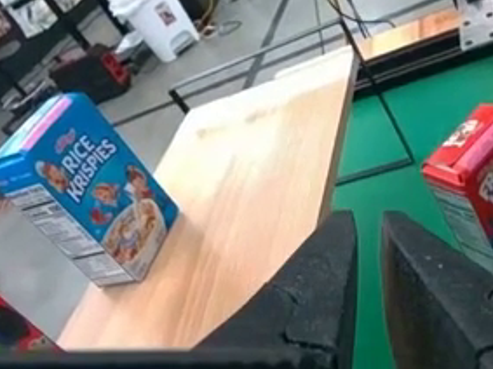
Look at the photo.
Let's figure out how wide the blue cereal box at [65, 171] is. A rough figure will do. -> 8 centimetres
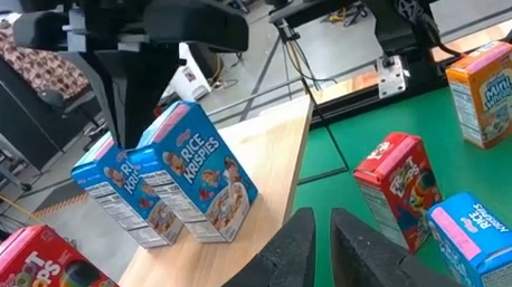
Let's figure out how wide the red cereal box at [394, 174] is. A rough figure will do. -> 8 centimetres
